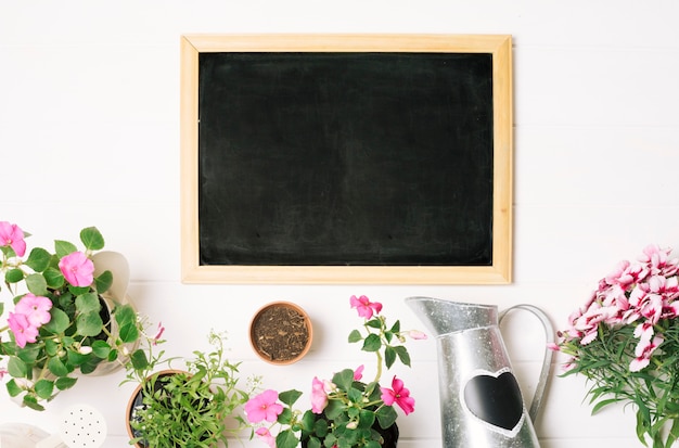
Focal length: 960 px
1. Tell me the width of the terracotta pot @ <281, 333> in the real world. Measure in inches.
2.9
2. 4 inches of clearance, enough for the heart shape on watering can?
Yes.
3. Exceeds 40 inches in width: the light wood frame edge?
No.
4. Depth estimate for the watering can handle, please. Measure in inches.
44.9
